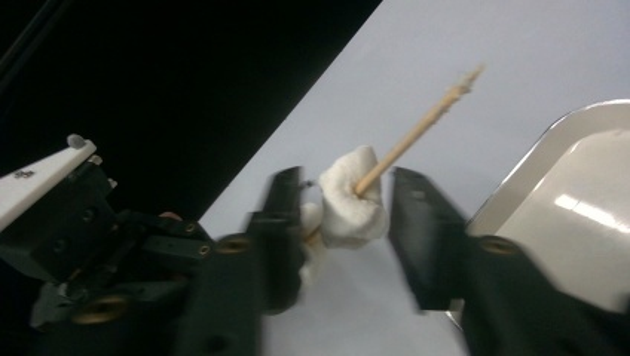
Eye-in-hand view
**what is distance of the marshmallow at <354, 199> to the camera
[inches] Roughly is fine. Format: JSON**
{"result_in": 3}

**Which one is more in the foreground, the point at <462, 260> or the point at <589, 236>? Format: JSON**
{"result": "point at <462, 260>"}

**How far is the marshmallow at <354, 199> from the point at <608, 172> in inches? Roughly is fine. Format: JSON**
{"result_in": 7}

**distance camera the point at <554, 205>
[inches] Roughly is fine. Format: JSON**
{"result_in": 7}

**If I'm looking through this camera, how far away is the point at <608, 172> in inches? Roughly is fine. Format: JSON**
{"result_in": 7}

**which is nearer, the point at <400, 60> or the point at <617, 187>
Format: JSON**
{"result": "point at <617, 187>"}

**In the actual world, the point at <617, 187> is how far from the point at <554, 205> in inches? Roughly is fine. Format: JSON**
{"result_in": 1}

